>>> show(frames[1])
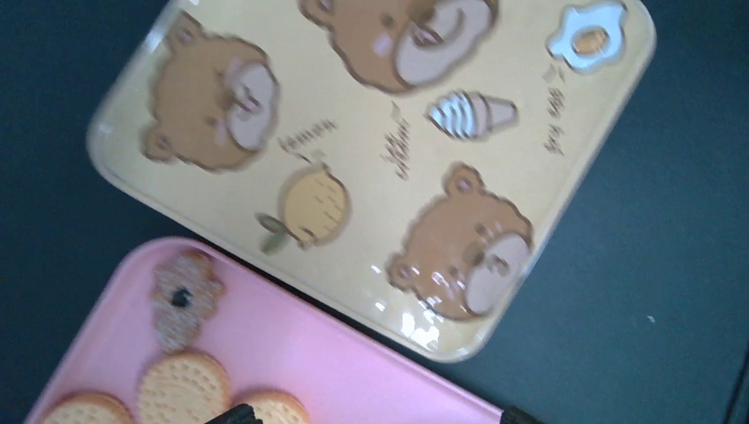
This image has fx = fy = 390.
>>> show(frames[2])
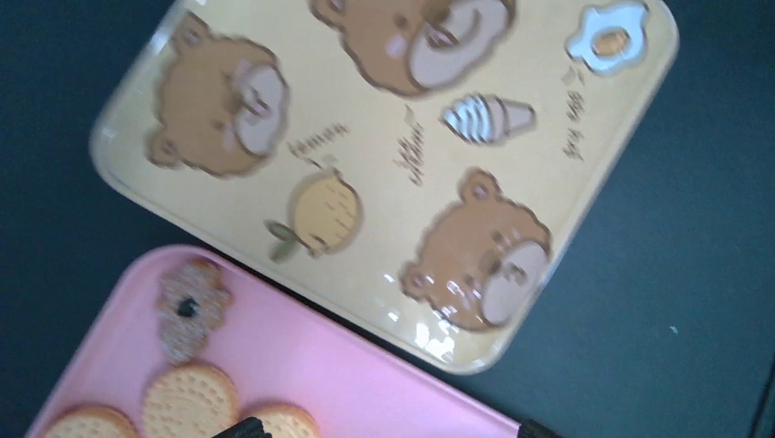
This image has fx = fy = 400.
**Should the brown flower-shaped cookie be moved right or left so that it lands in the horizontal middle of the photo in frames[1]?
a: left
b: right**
b

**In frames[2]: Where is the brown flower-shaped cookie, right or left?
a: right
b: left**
b

